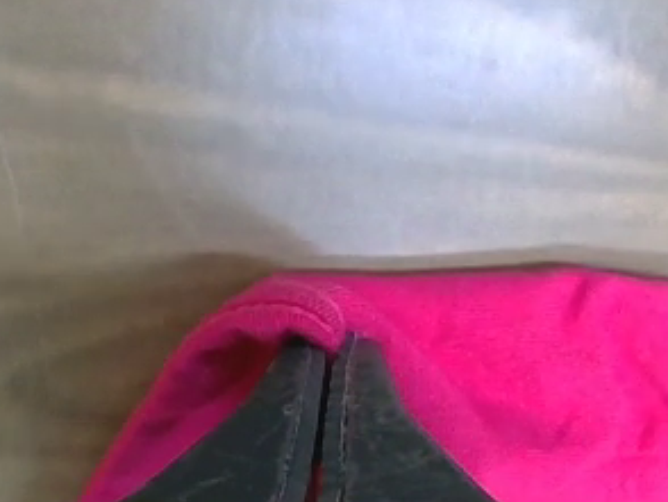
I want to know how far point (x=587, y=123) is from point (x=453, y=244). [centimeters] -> 3.6 cm
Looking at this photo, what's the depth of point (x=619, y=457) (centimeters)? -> 19.2 cm
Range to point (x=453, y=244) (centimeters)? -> 17.1 cm
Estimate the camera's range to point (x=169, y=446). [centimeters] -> 14.9 cm
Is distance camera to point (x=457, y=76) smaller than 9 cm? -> no
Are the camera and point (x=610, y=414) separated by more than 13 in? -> no
